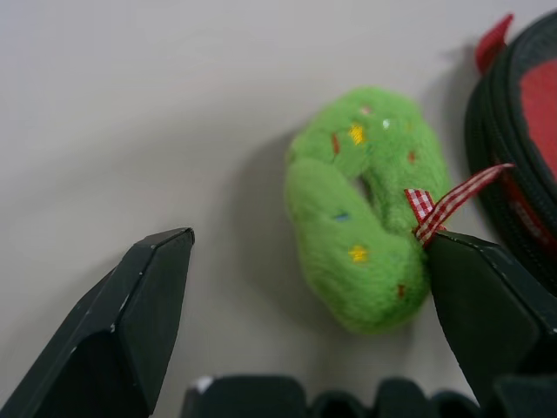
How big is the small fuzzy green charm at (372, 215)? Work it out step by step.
Actual size: about 7.0 cm
Edge pixels: (344, 96), (399, 323)
Size in pixels = sqrt((399 - 344)^2 + (323 - 96)^2) = 234 px
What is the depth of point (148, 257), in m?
0.072
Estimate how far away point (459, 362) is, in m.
0.081
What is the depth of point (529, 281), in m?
0.067
